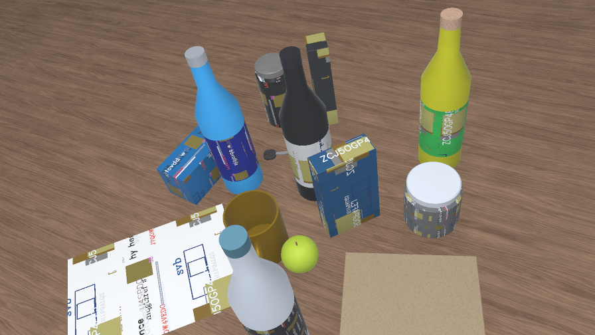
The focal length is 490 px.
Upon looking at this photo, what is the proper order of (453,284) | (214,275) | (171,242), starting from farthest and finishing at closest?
(171,242), (214,275), (453,284)

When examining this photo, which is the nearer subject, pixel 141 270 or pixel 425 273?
pixel 425 273

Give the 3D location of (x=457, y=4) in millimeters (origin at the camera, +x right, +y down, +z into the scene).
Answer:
(395, -402, 1196)

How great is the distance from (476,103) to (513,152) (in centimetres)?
14.1

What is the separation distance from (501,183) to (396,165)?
18.2 centimetres

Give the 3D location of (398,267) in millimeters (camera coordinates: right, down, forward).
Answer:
(153, 151, 735)

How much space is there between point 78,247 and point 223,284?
1.002 ft

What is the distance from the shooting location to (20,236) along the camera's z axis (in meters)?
0.94

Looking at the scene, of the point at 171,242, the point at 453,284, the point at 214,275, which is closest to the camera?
the point at 453,284

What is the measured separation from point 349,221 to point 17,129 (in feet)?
2.79

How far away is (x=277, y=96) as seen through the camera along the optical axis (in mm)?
943

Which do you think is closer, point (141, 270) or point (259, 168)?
point (141, 270)

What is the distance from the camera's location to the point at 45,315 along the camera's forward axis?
819mm

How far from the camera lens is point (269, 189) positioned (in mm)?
916

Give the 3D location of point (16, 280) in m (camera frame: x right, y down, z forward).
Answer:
(-0.507, 0.204, 0.875)

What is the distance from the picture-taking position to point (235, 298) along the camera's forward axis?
0.55 meters

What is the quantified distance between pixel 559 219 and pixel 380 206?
28.5 cm

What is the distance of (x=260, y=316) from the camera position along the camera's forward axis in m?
0.55

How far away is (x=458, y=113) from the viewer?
0.77 m

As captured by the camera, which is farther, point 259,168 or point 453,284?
point 259,168

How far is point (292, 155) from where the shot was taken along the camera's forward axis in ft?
2.63

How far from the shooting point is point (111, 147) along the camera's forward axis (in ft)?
3.49

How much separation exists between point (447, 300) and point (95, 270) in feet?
1.96
